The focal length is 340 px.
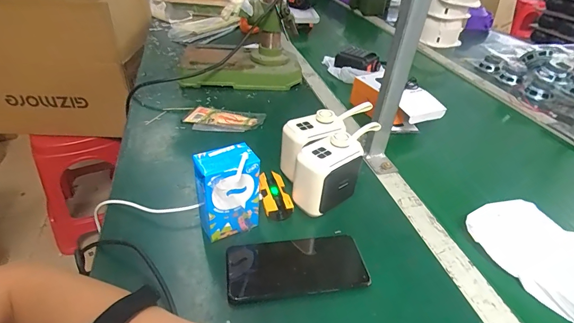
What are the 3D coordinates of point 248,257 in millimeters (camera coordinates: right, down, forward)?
(-53, 131, 462)

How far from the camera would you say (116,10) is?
40.64 inches

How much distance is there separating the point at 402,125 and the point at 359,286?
41.2 cm

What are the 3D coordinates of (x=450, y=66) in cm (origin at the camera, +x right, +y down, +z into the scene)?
(48.3, -28.2, 100.1)

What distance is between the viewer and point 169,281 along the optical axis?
374 millimetres

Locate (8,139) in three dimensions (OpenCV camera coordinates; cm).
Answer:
(-170.4, -13.3, 207.1)

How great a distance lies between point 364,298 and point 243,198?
0.174m

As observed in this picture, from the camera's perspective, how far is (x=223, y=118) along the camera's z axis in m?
0.658

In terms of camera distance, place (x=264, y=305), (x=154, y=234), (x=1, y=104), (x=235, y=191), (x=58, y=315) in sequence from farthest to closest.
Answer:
(x=1, y=104) → (x=154, y=234) → (x=235, y=191) → (x=264, y=305) → (x=58, y=315)

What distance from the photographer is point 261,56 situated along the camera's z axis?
0.835m

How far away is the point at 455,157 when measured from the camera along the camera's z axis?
104.4cm

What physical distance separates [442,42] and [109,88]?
114.1 centimetres

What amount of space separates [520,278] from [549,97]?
63.1cm

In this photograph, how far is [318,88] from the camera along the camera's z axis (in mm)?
837

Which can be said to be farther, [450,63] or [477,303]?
[450,63]

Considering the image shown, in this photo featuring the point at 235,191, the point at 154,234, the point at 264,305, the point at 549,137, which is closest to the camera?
the point at 264,305

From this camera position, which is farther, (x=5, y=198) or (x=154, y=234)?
(x=5, y=198)

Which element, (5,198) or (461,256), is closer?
(461,256)

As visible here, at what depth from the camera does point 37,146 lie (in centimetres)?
116.6

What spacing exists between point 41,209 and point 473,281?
1.895m

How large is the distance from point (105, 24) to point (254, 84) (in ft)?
1.956

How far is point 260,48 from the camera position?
83.3cm

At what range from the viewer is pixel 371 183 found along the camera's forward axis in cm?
52.8
